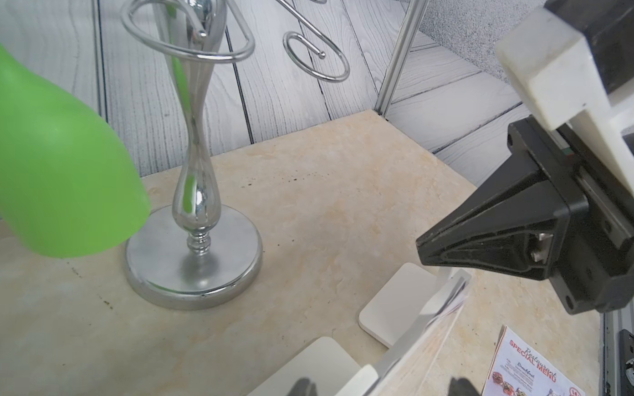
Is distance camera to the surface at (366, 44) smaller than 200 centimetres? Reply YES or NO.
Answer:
YES
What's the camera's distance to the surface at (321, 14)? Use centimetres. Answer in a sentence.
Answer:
It's roughly 57.8 centimetres from the lens.
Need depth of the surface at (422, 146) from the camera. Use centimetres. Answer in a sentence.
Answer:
The depth is 85.2 centimetres.
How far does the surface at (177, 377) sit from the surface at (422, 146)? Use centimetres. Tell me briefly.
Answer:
Estimated: 75.6 centimetres.
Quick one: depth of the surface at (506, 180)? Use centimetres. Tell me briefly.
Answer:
Close to 14.5 centimetres.
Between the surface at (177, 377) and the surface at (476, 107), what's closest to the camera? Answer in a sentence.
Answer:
The surface at (177, 377) is in front.
